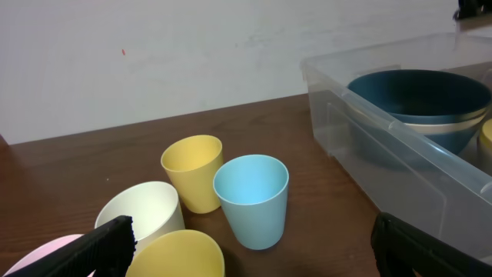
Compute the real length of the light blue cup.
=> 10.1 cm
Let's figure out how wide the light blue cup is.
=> 6.6 cm
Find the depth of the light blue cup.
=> 30.3 cm
